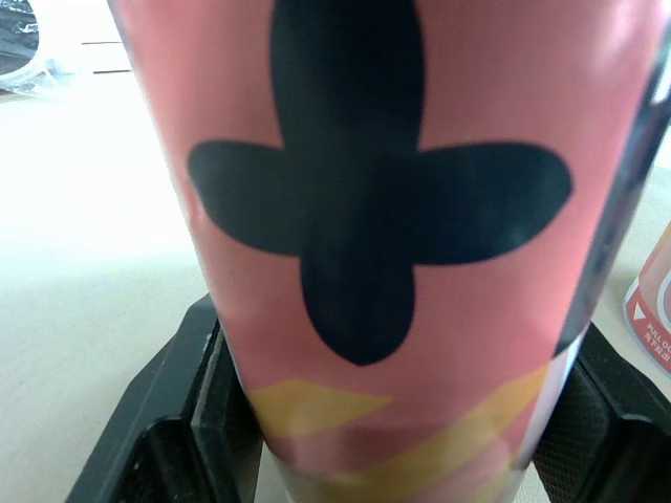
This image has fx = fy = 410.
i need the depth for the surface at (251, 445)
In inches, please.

2.6 inches.

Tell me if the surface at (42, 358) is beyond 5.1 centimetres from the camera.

Yes.

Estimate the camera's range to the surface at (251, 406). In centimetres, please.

6.4 centimetres.

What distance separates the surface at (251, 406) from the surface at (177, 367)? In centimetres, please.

1.3 centimetres.

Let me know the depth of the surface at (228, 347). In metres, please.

0.065 metres.

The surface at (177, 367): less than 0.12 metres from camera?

Yes.

